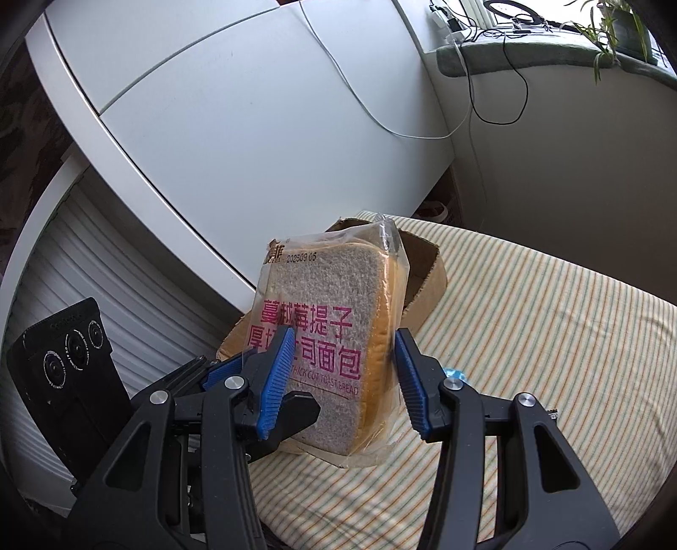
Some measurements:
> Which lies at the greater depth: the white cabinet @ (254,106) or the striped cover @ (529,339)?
the white cabinet
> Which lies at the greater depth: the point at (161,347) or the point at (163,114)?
the point at (161,347)
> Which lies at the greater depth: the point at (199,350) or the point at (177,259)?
the point at (199,350)
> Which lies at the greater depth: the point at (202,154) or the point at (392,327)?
the point at (202,154)
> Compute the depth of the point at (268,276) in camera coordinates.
14.6 cm
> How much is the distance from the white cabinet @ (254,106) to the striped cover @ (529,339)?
42.9 cm
